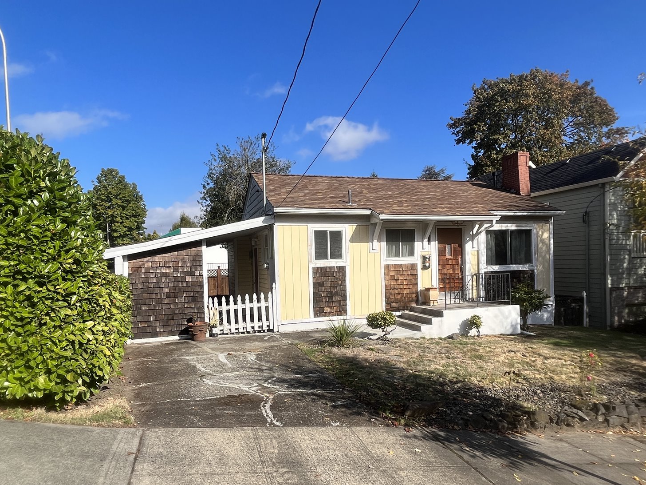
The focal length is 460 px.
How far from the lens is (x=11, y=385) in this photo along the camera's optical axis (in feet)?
15.9

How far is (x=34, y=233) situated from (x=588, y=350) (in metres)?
11.9

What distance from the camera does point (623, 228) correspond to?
15.8 metres

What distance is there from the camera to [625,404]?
7.18 meters

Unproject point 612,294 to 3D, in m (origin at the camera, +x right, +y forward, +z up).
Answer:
(9.77, 15.71, -1.78)

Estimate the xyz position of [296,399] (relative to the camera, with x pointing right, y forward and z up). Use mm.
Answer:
(-376, 6420, -2237)

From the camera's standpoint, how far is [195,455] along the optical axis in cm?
448

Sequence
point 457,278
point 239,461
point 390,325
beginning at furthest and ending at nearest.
point 457,278
point 390,325
point 239,461

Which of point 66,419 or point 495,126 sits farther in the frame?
point 495,126

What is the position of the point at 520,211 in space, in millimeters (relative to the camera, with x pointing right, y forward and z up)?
(6357, 15102, 981)

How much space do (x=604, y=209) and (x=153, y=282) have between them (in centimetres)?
1448

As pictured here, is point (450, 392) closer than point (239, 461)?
No

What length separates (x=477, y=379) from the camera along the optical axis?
8.07 metres

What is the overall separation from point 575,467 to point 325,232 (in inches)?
346

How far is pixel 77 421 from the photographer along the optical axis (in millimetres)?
5040

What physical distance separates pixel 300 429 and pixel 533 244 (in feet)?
41.3

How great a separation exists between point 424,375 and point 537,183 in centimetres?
1401

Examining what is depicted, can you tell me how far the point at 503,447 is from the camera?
18.1ft

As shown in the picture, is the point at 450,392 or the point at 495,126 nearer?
the point at 450,392

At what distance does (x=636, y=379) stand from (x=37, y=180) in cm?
1053

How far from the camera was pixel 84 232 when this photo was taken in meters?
5.59

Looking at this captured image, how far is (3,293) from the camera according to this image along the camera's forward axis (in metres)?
4.94

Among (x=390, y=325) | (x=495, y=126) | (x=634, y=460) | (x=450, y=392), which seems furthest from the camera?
(x=495, y=126)
